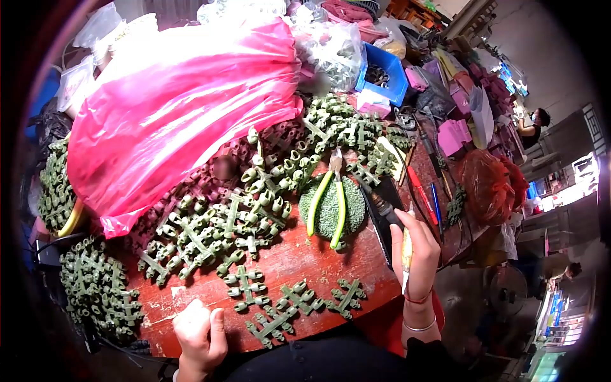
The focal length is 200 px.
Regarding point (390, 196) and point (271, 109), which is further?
point (390, 196)

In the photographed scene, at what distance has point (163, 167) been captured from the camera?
0.224 metres

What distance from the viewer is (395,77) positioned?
40.9 centimetres

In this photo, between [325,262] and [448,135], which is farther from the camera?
[448,135]

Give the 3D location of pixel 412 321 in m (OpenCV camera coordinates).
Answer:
(0.176, 0.219, 0.270)

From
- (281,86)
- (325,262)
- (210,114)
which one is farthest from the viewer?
(325,262)

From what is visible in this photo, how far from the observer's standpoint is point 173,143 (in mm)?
183

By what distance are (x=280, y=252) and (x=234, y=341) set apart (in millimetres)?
167

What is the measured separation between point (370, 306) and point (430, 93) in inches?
20.47

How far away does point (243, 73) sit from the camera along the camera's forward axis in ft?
0.719

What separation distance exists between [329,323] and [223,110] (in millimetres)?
339

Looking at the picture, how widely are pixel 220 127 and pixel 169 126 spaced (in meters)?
0.071

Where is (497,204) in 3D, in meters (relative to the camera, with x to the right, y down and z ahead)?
(0.479, 0.012, 0.344)

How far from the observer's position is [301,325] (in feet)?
0.836

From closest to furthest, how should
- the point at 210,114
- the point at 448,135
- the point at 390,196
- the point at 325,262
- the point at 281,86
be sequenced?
the point at 210,114 → the point at 281,86 → the point at 325,262 → the point at 390,196 → the point at 448,135

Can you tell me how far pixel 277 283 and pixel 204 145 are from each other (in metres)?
0.222

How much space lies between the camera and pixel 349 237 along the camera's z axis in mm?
310

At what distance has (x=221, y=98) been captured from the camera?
0.661 feet

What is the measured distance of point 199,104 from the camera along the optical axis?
0.189 metres

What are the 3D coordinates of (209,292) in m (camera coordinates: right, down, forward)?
(-0.155, 0.136, 0.236)

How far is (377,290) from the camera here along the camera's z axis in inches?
11.85

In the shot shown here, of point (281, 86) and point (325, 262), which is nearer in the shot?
point (281, 86)

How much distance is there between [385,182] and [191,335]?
0.395m
